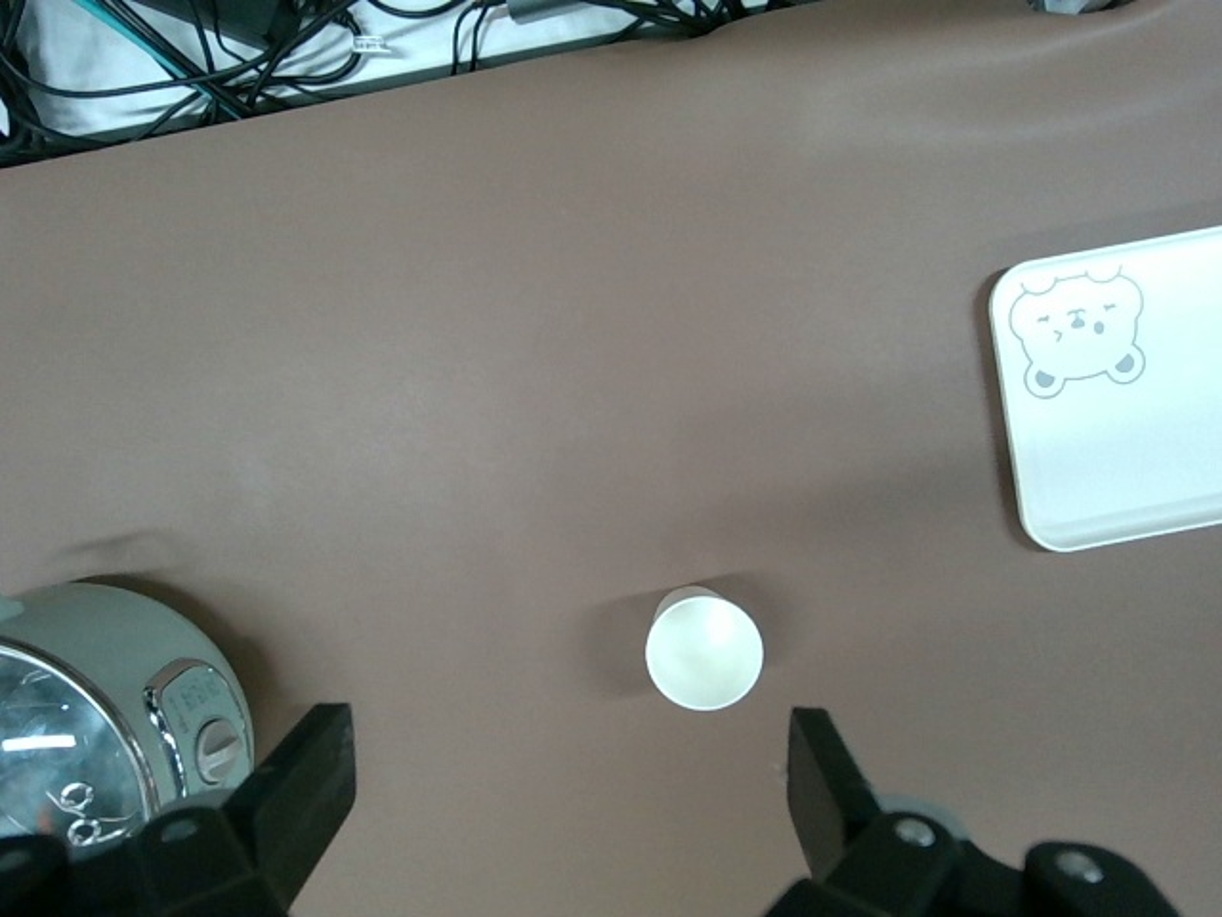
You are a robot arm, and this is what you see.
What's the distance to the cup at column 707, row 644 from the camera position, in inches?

19.3 inches.

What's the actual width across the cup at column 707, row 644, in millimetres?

76 millimetres.

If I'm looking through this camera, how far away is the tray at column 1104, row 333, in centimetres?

55.7 centimetres.

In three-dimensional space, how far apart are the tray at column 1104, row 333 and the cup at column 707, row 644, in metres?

0.385 metres.

